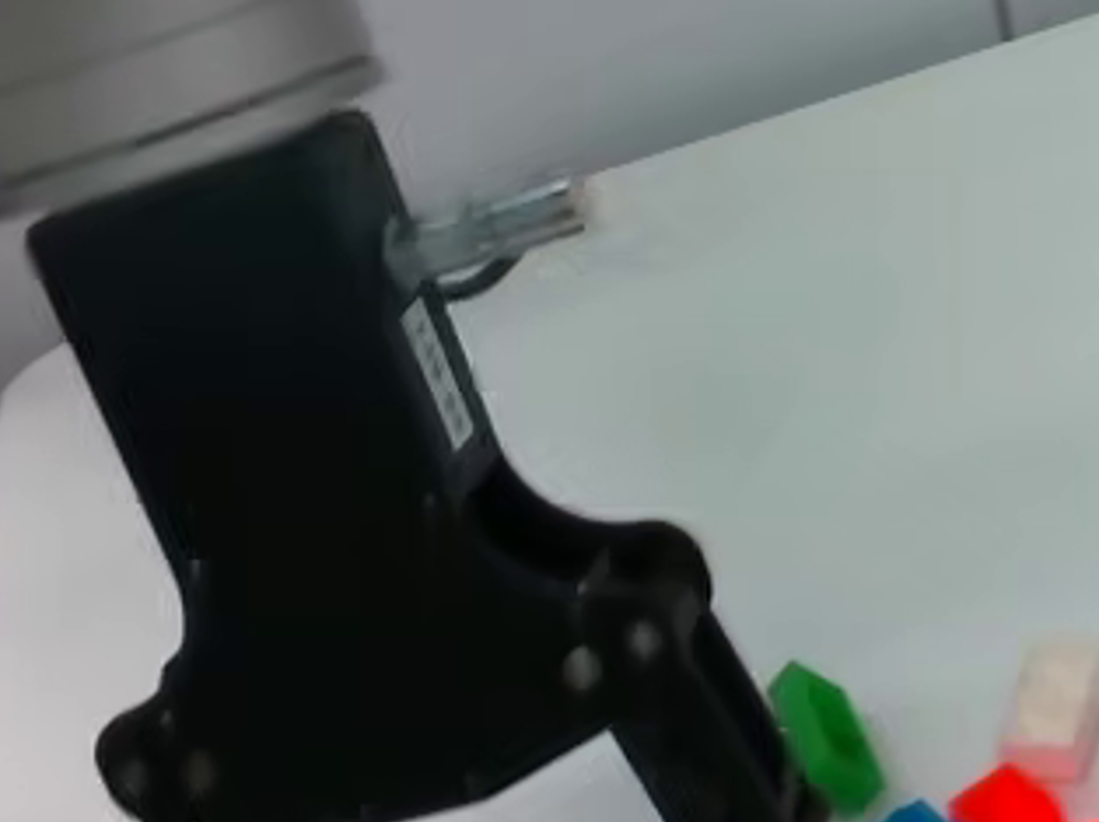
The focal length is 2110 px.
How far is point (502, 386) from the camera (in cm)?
59.7
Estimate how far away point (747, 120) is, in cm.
72.3
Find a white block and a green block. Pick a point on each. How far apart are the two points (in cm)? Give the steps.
White block: at (1062, 701), depth ≈ 42.1 cm
Green block: at (820, 722), depth ≈ 42.5 cm
Offset in the image plane ≈ 4.8 cm
Depth offset = 42.5 − 42.1 = 0.4 cm
Total distance = √(offset in the image plane² + depth offset²) = √(4.8² + 0.4²) = 4.8 cm
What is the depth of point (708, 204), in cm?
65.9
